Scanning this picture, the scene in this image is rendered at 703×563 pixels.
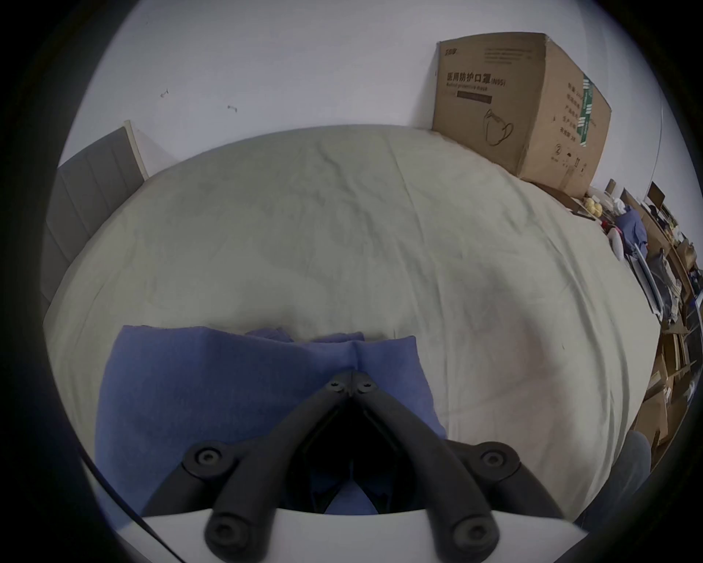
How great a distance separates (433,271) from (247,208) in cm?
25.0

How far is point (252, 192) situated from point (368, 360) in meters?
0.307

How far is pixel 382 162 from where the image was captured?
362mm

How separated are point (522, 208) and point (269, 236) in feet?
1.349

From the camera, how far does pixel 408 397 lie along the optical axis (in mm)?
103

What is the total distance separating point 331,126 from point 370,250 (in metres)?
0.829

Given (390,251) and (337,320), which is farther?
(390,251)

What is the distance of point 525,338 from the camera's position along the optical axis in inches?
5.14

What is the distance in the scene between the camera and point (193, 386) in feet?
0.327

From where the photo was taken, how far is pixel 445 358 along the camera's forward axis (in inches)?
4.99

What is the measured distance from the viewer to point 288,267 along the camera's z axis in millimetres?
181

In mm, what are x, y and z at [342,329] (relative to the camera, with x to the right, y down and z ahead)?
(-7, 33, 143)

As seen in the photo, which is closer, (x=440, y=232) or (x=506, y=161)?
(x=440, y=232)

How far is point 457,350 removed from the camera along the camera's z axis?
129mm

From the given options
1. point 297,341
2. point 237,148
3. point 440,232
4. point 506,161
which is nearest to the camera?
point 297,341

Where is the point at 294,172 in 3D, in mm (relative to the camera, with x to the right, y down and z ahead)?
(-104, -196, 331)

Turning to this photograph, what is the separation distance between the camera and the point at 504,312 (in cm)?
14.7

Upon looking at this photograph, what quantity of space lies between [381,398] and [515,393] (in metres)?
0.112

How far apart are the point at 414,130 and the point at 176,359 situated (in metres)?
0.988

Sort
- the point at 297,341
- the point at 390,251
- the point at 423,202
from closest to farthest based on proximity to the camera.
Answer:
the point at 297,341
the point at 390,251
the point at 423,202

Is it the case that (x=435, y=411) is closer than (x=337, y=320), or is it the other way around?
(x=435, y=411)

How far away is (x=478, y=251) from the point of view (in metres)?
0.196

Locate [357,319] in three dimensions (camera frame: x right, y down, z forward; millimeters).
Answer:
(4, 27, 148)
